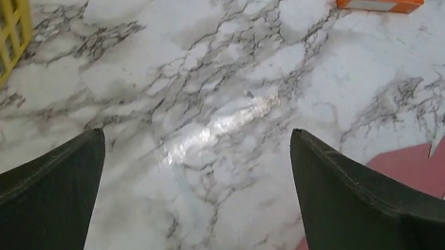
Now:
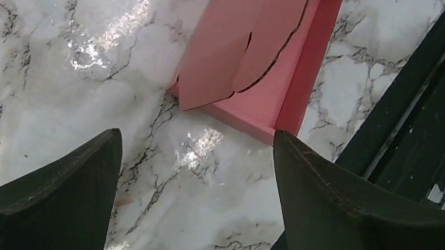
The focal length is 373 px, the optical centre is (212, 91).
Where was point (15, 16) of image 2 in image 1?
[177, 224]
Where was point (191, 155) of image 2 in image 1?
out of view
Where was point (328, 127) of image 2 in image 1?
out of view
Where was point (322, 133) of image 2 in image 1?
out of view
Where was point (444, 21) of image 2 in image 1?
out of view
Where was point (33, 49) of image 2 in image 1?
out of view
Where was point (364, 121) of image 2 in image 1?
out of view
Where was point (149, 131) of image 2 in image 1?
out of view
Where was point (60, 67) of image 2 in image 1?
out of view
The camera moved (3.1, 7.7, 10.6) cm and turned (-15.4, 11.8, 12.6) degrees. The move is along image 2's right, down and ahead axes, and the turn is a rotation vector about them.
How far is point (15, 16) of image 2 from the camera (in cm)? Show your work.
Match in image 1: (177, 224)
Lens distortion: small
Without the rotation = (177, 224) rotated by (15.4, -11.8, -12.6) degrees = (120, 134)
Parallax in y = 134 - 16 = 118 px
Pixels from centre = 134 - 91 = 43 px
Depth = (focal length * move down - pixels from centre * move ahead) / parallax = (373 * 7.7 - 43 * 10.6) / 118 = (2872.1 - 455.8) / 118 = 2416.3 / 118 = 20.5 cm
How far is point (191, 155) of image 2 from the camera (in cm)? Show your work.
Match in image 1: out of view, so can't triangulate
Depth by eye ~ 22.5 cm
